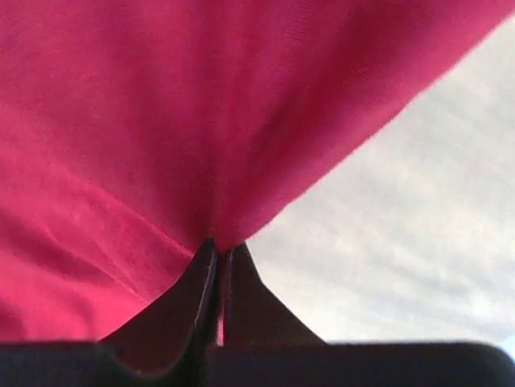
| L/R offset from the gripper to the red cloth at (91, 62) (cm; use signs: + is right) | -3 |
